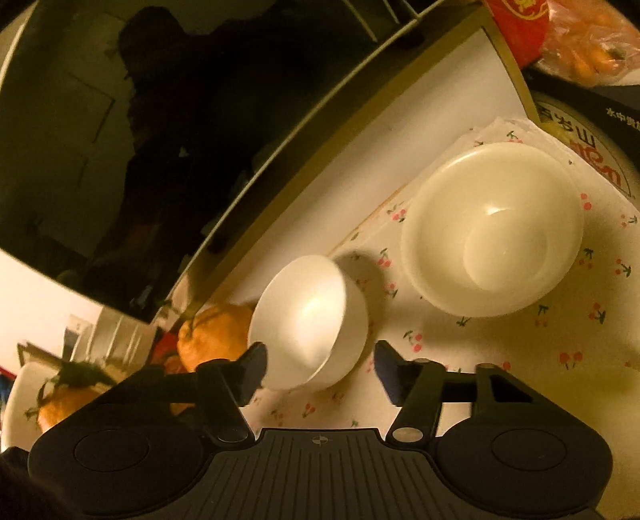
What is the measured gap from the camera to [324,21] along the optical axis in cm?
13.0

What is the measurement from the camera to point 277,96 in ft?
0.53

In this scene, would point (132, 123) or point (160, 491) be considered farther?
point (132, 123)

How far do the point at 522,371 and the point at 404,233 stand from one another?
0.11 meters

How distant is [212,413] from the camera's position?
0.06m

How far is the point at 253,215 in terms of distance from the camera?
0.911 ft

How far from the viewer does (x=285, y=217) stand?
0.28 meters

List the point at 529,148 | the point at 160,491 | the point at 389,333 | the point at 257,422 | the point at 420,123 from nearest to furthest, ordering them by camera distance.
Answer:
the point at 160,491, the point at 529,148, the point at 389,333, the point at 420,123, the point at 257,422

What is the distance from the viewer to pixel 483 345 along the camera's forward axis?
0.517 feet

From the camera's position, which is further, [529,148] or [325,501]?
[529,148]

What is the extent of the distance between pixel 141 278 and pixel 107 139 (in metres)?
0.13

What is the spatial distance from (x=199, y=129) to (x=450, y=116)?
21.8 centimetres

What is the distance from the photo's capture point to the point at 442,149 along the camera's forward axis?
0.26 m

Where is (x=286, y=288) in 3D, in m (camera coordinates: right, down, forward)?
(-0.031, 0.010, 0.260)

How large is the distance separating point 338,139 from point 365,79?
2.35 inches

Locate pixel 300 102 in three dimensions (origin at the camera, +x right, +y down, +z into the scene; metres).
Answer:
(-0.014, -0.113, 0.170)

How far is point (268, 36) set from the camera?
13.1cm

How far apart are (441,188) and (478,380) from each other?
0.470 feet

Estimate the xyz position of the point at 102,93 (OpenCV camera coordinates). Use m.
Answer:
(-0.141, -0.118, 0.125)

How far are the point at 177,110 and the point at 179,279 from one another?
150 millimetres

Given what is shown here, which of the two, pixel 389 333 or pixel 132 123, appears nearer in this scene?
pixel 132 123

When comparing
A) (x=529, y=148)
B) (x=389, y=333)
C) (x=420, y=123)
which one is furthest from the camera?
(x=420, y=123)

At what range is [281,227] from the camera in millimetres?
287
